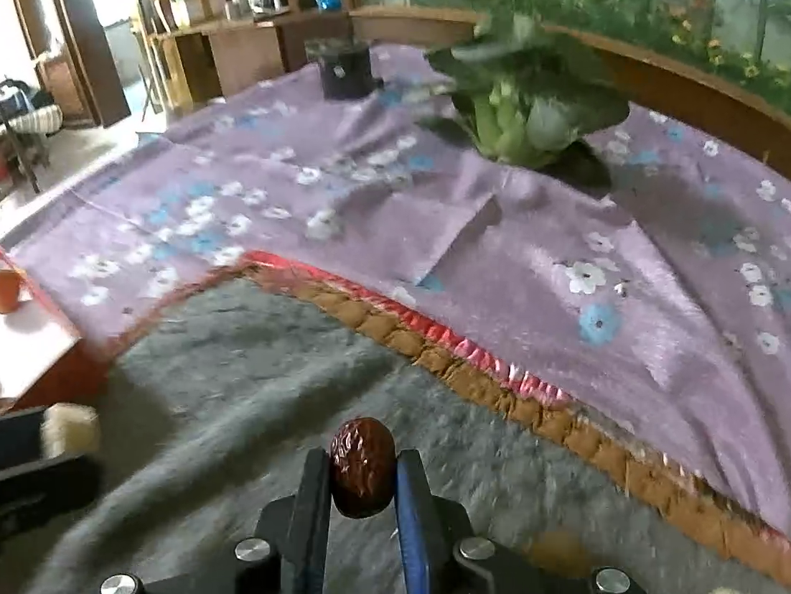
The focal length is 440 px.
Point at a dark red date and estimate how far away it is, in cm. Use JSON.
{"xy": [362, 465], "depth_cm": 11.6}
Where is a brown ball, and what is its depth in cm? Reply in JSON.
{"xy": [558, 550], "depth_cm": 13.5}
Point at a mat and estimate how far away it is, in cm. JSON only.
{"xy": [242, 360], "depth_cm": 20.5}
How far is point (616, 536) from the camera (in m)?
0.133
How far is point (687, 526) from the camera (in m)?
0.126
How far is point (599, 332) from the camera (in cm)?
19.5
